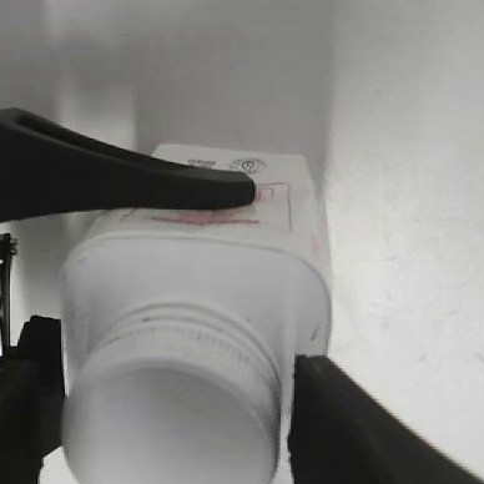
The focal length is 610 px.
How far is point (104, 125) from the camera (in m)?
0.208
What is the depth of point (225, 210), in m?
0.149
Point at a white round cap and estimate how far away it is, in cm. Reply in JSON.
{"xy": [174, 404], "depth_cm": 10.5}
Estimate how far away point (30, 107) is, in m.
0.211
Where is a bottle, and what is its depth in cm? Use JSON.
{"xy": [190, 308], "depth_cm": 11.6}
